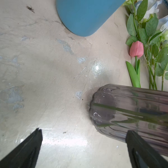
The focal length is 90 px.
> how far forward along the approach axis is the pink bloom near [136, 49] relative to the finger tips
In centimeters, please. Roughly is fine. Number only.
22
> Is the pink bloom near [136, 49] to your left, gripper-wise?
no
